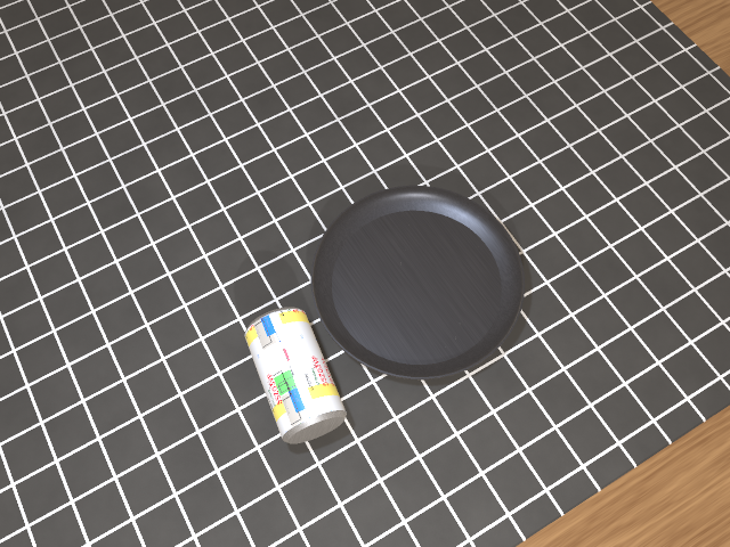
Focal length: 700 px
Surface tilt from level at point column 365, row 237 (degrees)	0°
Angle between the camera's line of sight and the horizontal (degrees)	65°
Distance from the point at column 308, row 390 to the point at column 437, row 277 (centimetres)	21 cm
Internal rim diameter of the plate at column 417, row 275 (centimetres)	23 cm
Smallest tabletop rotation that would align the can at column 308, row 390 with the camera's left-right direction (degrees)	67°
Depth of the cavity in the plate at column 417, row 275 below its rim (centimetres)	2 cm
